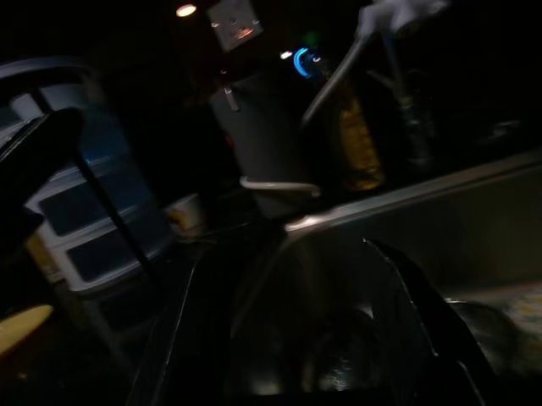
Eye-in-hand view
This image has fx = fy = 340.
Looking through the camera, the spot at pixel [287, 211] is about 0.59 m away.
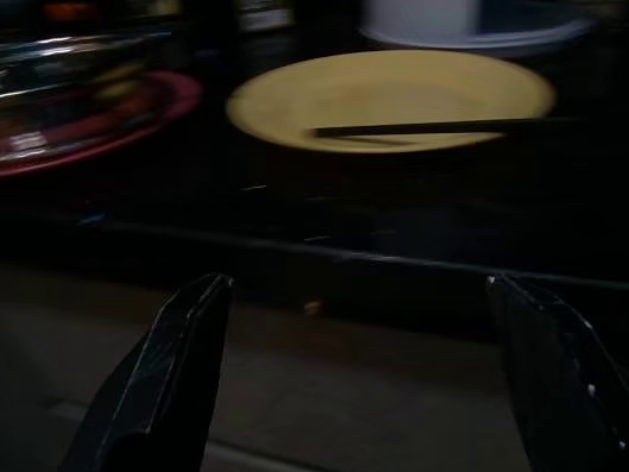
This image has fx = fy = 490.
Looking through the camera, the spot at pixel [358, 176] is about 0.28 m away.
